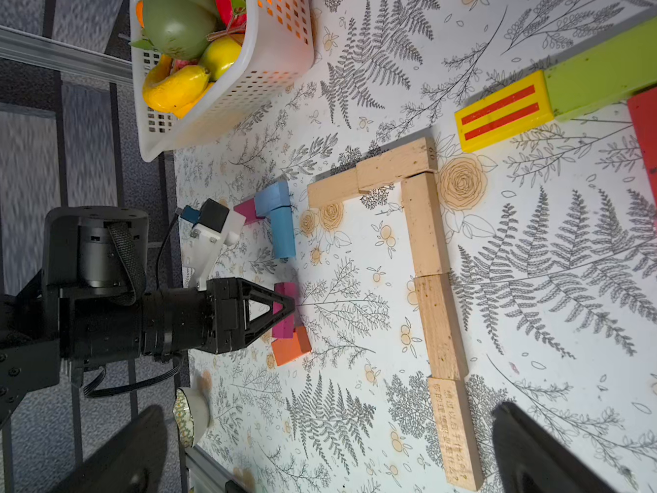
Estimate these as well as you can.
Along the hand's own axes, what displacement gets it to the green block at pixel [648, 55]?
Right by 16.3 centimeters, up by 8.9 centimeters, forward by 12.8 centimeters.

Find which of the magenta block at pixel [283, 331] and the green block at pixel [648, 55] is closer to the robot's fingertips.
The green block.

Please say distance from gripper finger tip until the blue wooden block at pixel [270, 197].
35.1 centimeters.

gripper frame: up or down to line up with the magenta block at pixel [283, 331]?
Down.

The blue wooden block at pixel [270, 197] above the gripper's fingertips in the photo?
Yes.

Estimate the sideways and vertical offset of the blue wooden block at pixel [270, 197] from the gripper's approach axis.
Left by 7.5 centimeters, down by 6.3 centimeters.

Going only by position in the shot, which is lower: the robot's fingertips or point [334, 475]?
Point [334, 475].

